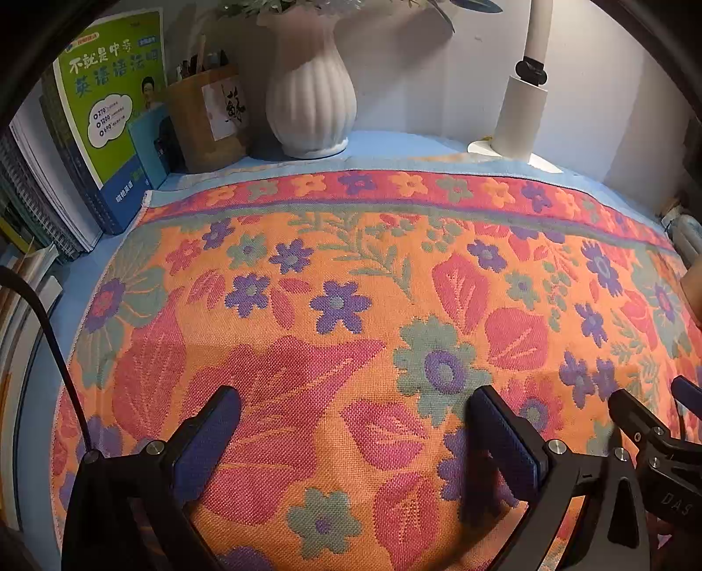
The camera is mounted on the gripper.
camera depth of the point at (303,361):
0.12 meters.
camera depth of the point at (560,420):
0.10 meters.
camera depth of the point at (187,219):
0.17 meters.
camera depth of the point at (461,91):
0.23 meters.
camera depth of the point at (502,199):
0.18 meters.
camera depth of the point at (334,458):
0.09 meters.
